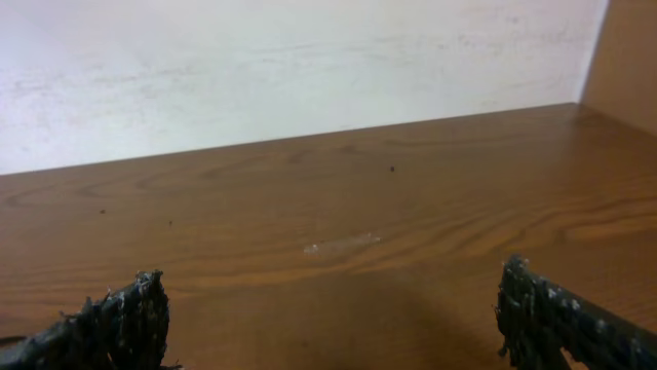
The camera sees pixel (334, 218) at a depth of 0.405 meters.
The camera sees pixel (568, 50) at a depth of 0.598 meters.
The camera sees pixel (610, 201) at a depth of 0.383 meters.
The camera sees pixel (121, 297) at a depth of 0.080 meters.
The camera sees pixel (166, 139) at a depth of 0.600 meters.
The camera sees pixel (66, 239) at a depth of 0.419 meters.
